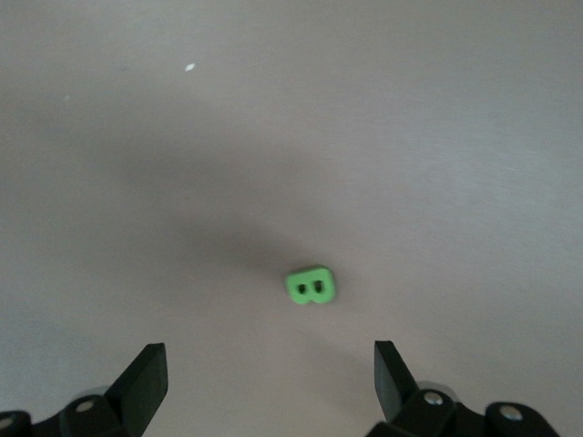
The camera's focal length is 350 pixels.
how far apart point 214,266 and point 314,147
Give it in centimetres. Number only. Answer: 11.3
What's the distance to point 268,309 from the camera position? Give it in centimetres. Number only. Answer: 26.2
How far away does point 79,330 sit from the point where this was shot? Give it in centimetres. Number only. Answer: 28.4
depth from camera for point 314,147
Give it in centimetres. Number only. Answer: 23.8
how far is point 268,309 from point 79,330 in real life
Give it in centimetres. Number only. Answer: 15.8
How far back from the lens is point 22,116? Give it in centimetres. Number only. Answer: 25.8
How far are point 22,116 and point 439,230 from each other? Give it in centimetres. Number only. Answer: 31.1
How much distance separates the camera from point 439,230? Give it in centimetres. Number only. Answer: 23.9
